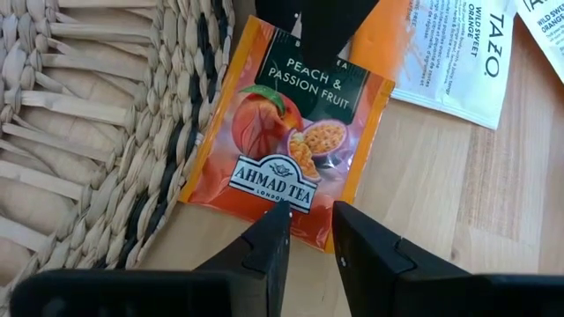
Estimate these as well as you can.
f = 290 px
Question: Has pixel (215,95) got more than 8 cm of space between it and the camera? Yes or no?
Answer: yes

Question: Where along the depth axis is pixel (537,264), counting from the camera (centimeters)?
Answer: About 13.9 cm.

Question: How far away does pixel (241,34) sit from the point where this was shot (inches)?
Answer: Pixel (241,34) sits about 4.7 in away.

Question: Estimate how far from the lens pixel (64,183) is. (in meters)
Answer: Around 0.101 m.

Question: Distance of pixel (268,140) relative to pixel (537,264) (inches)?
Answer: They're about 5.7 in apart.

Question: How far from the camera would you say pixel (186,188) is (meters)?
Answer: Around 0.108 m.

